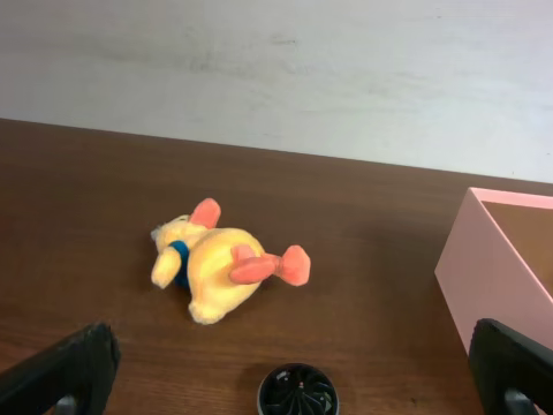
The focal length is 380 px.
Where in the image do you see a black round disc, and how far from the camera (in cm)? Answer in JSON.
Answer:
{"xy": [297, 392], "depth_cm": 23.9}

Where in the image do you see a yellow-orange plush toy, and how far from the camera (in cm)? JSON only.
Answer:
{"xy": [214, 268], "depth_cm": 29.6}

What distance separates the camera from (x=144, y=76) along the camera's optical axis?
57.9cm

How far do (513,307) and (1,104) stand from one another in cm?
75.1

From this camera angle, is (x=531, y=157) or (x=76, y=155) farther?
(x=531, y=157)

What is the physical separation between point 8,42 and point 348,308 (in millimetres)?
620

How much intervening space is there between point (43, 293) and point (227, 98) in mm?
377

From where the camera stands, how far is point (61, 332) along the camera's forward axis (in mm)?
291

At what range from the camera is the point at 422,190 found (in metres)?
0.547

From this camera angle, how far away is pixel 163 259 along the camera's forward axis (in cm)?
31.0

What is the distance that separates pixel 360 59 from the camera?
538 mm

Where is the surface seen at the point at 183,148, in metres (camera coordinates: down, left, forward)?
(-0.094, 0.146, 0.599)

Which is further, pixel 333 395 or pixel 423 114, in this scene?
pixel 423 114

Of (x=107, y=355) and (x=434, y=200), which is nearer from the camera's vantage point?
(x=107, y=355)

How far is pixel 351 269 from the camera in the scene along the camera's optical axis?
382 millimetres

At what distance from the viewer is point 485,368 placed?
0.283 ft

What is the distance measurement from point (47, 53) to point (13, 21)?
5.7 cm

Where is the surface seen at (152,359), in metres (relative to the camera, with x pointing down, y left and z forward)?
(0.111, 0.090, 0.277)

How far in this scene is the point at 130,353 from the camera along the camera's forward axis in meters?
0.279
